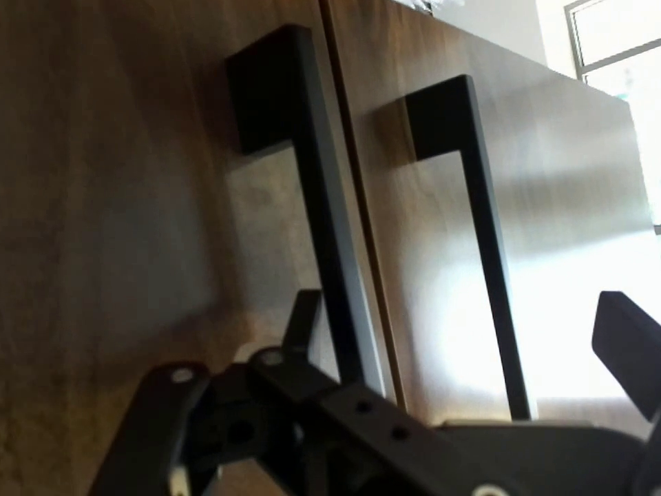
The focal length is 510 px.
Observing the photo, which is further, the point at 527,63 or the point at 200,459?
the point at 527,63

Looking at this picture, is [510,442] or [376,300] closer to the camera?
[510,442]

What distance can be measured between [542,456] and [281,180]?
4.86 inches

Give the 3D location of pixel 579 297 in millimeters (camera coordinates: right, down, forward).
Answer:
(199, 40, 393)

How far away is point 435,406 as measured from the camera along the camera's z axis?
22.8cm

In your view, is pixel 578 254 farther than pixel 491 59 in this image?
Yes

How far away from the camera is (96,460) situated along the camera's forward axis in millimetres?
124

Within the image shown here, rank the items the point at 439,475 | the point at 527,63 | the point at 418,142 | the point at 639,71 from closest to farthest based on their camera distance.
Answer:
the point at 439,475 → the point at 418,142 → the point at 527,63 → the point at 639,71

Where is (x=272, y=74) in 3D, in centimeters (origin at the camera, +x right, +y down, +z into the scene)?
(-1.8, -5.3, 15.5)

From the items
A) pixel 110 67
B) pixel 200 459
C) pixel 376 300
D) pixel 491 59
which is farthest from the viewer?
pixel 491 59

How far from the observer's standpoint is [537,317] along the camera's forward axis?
1.071 ft

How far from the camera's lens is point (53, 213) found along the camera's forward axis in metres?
0.125

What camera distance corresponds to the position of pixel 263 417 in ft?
0.381

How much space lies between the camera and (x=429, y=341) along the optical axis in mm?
231

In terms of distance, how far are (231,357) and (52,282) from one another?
0.053 m

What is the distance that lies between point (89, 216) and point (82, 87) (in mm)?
34

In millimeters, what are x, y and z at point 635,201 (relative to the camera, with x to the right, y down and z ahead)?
(361, -55, 578)

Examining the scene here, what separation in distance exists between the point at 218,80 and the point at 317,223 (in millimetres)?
59

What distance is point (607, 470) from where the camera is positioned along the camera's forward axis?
0.081 meters

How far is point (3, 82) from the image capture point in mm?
122

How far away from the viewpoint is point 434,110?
23.5 centimetres

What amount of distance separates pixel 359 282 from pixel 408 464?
8.4 centimetres

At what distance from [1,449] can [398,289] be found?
0.488 feet
